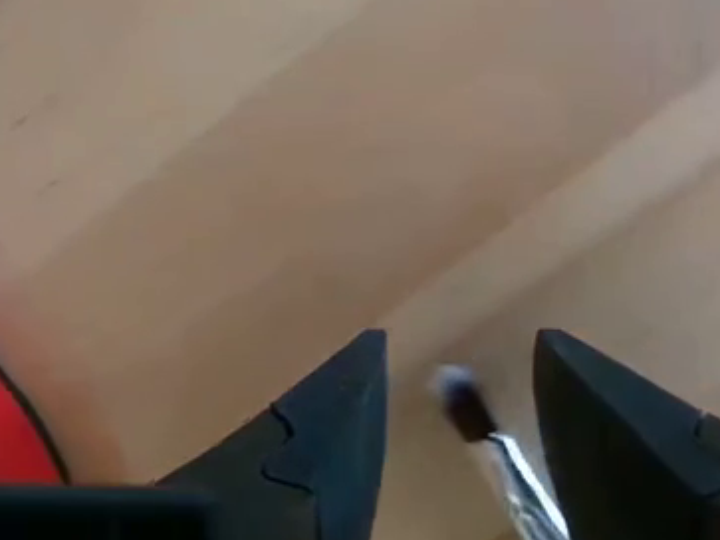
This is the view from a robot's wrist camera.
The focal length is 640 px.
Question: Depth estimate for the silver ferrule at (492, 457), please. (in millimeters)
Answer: 110 mm or so.

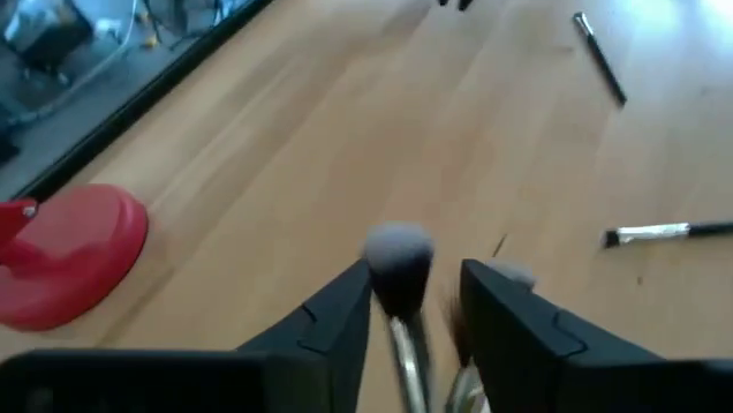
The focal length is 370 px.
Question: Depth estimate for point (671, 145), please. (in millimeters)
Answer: 296 mm or so.

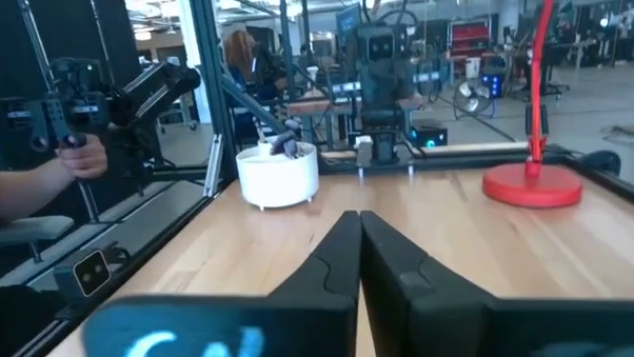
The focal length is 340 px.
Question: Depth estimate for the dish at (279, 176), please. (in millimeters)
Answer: 578 mm or so.

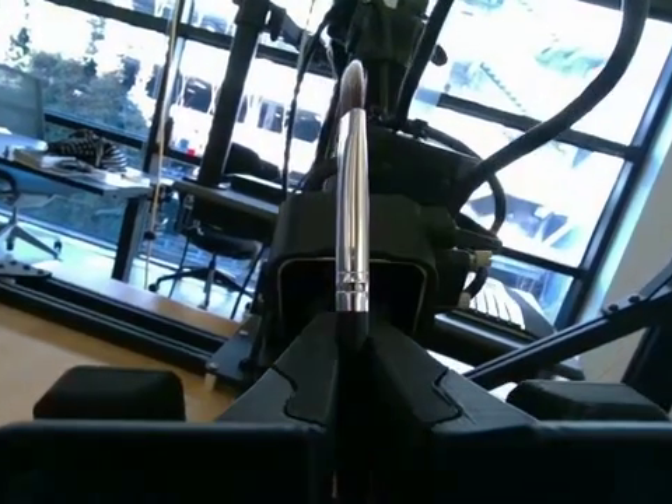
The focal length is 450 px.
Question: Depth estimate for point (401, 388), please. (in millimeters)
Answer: 70 mm or so.

